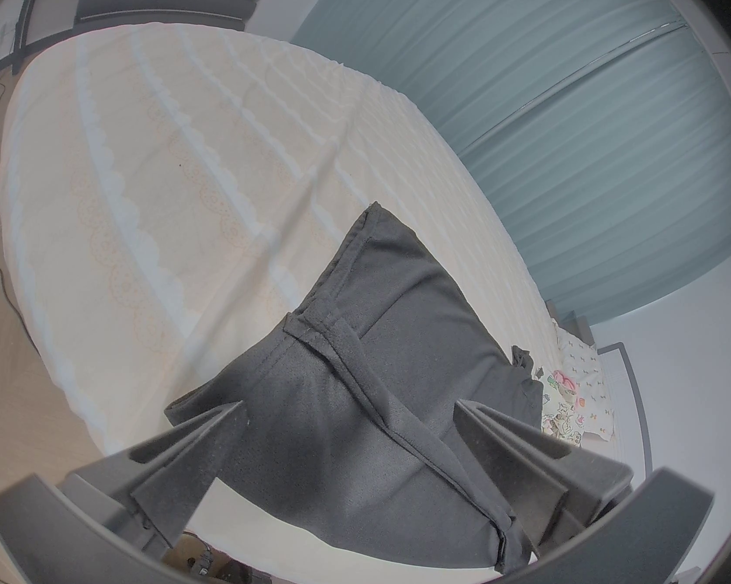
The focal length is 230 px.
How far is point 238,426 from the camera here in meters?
0.080

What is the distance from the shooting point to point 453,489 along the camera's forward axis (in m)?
0.167

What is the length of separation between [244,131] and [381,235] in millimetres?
176

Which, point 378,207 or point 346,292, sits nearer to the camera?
point 346,292

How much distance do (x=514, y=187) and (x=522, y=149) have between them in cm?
25.9

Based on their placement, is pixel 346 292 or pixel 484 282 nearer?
pixel 346 292

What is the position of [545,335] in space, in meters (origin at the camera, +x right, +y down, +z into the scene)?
(0.826, 0.194, 0.878)

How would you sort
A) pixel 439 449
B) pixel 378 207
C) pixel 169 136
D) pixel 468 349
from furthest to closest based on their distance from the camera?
pixel 468 349 → pixel 378 207 → pixel 439 449 → pixel 169 136

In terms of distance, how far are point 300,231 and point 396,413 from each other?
164 millimetres

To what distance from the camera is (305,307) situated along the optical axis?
0.502ft

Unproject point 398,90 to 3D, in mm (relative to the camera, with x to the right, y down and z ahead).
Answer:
(260, -1417, 1277)

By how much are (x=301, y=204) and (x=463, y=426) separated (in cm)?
19.3

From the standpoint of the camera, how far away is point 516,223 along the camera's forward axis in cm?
141.9

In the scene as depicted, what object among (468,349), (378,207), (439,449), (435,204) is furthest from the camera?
(435,204)

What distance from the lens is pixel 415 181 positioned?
0.403 metres

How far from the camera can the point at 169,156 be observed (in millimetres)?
115

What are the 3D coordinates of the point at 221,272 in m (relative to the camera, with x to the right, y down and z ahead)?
(-0.087, -0.012, 0.122)

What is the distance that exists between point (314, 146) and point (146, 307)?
240 mm

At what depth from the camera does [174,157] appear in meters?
0.118

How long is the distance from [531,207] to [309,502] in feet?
6.015

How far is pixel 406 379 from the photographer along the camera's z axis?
0.197 meters

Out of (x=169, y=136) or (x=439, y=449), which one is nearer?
(x=169, y=136)

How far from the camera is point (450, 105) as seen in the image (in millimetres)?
1203
